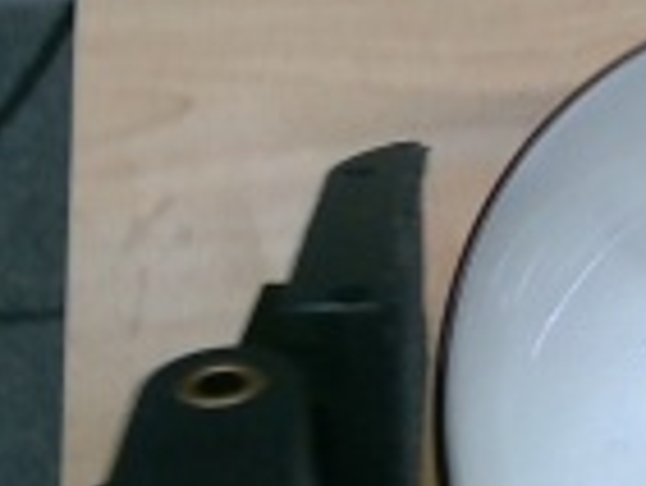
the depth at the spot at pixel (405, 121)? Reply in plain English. The camera sees the spot at pixel (405, 121) at a depth of 20.6 cm.
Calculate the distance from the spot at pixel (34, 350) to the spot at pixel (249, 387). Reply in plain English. The spot at pixel (34, 350) and the spot at pixel (249, 387) are 84.2 cm apart.
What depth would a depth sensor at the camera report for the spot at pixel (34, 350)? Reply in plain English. The range from the camera to the spot at pixel (34, 350) is 88.2 cm.
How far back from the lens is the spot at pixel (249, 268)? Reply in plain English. Looking through the camera, the spot at pixel (249, 268) is about 19.7 cm away.
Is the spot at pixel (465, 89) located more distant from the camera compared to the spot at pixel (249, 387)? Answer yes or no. Yes
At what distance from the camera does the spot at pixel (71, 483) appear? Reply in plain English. The depth of the spot at pixel (71, 483) is 18.7 cm.
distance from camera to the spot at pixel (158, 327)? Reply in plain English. The spot at pixel (158, 327) is at a depth of 19.5 cm.
